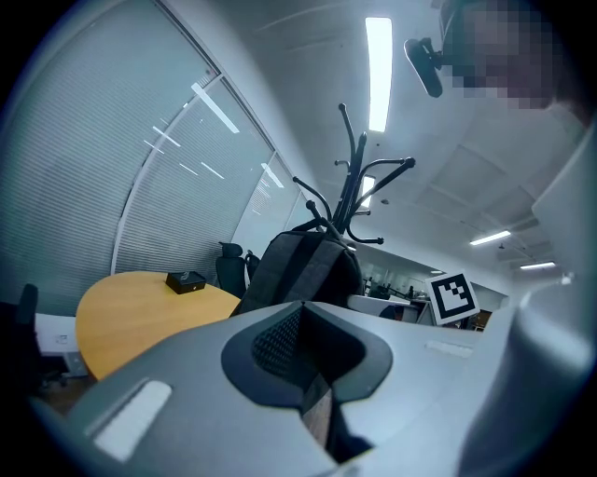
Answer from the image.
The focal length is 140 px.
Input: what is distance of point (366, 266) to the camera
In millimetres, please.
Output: I'd estimate 4419 millimetres.
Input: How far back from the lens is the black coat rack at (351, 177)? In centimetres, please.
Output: 38.0 centimetres from the camera.
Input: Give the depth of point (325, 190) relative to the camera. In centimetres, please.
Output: Approximately 369.2 centimetres.
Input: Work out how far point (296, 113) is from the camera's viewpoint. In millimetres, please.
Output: 1720 millimetres or so.
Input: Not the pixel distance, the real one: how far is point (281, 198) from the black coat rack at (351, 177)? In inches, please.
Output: Approximately 75.6 inches.
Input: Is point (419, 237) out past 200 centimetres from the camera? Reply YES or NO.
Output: YES.
